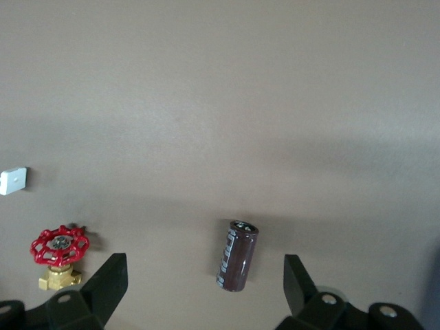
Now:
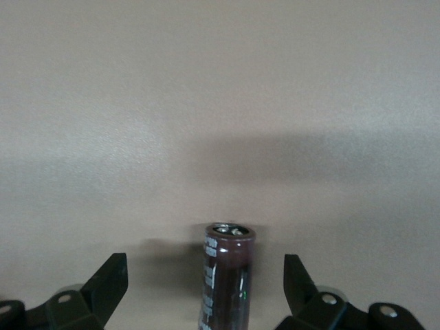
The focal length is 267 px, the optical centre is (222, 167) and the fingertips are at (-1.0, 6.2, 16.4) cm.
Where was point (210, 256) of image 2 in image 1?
[229, 239]
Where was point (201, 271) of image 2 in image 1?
[222, 247]
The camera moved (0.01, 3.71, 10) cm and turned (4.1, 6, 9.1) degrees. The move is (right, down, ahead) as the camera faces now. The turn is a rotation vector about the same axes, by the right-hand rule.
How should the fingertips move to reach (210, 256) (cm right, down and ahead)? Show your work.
Match in image 1: (229, 239)
Lens distortion: small
Without the rotation = (229, 239) rotated by (-4.1, -6, -9.1) degrees = (214, 260)
Parallax in x = 214 − 210 = 4 px, too small to triangulate
Depth by eye ≈ 14.5 cm
Right of the camera = (x − centre x) × depth ÷ focal length = (210 − 222) × 14.5 ÷ 267 = -0.7 cm
Down from the camera = (y − centre y) × depth ÷ focal length = (256 − 167) × 14.5 ÷ 267 = 4.8 cm
Offset = (right, down, depth) − fingertips = (-0.7, 4.8, 14.5) − (-1.0, 6.2, 16.4) = (0.3, -1.4, -1.9) cm
Would closing now pinch that exact spot? maybe
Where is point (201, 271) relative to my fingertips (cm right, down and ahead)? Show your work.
Match in image 1: (222, 247)
Lens distortion: small
Without the rotation = (222, 247) rotated by (-4.1, -6, -9.1) degrees = (208, 270)
Parallax in x = 208 − 201 = 7 px, too small to triangulate
Depth by eye ≈ 17.1 cm
Right of the camera = (x − centre x) × depth ÷ focal length = (201 − 222) × 17.1 ÷ 267 = -1.3 cm
Down from the camera = (y − centre y) × depth ÷ focal length = (271 − 167) × 17.1 ÷ 267 = 6.7 cm
Offset = (right, down, depth) − fingertips = (-1.3, 6.7, 17.1) − (-1.0, 6.2, 16.4) = (-0.3, 0.5, 0.7) cm
Would closing now pinch that exact spot? maybe
